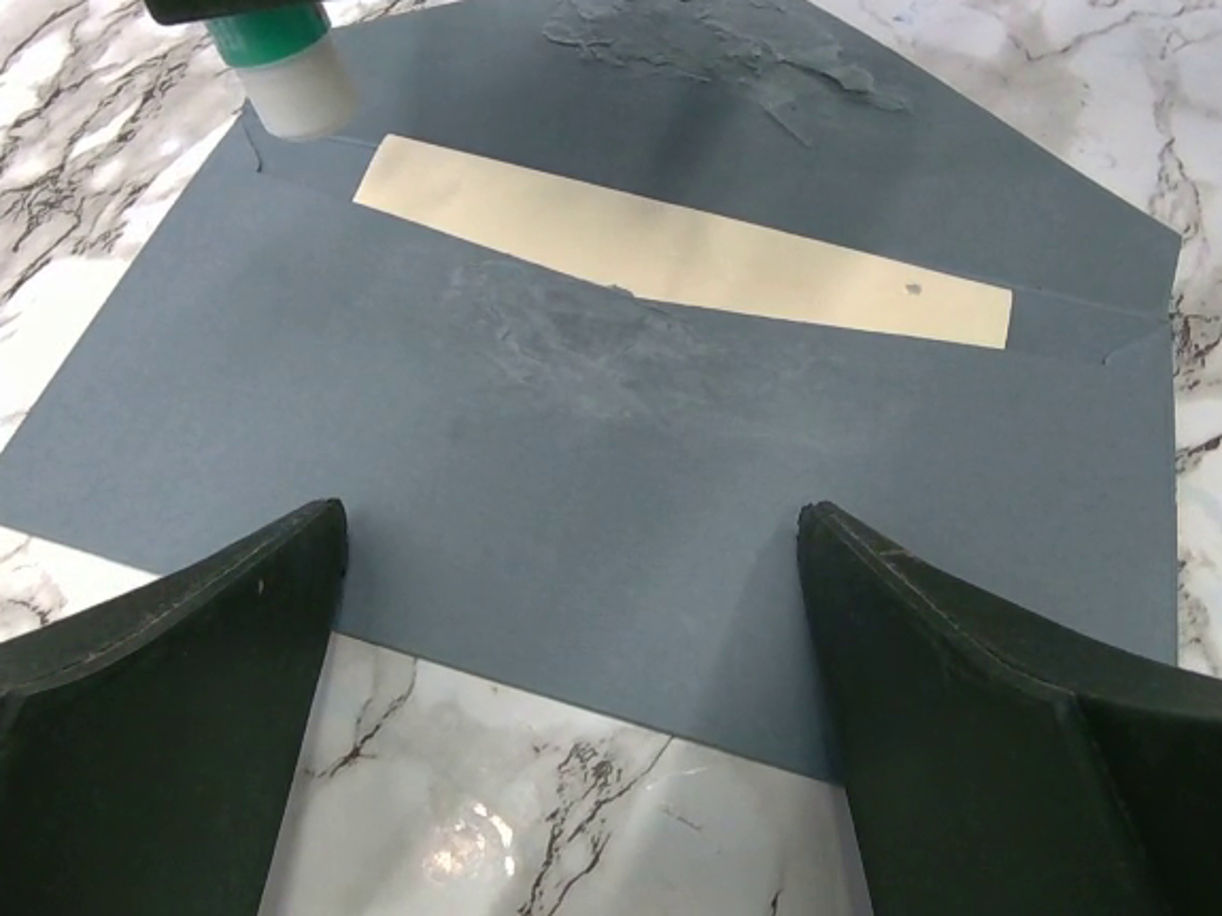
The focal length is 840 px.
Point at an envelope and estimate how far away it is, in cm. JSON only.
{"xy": [572, 462], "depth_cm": 15.9}
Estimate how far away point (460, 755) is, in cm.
13.6
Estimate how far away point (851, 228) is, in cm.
18.6
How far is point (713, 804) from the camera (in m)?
0.133
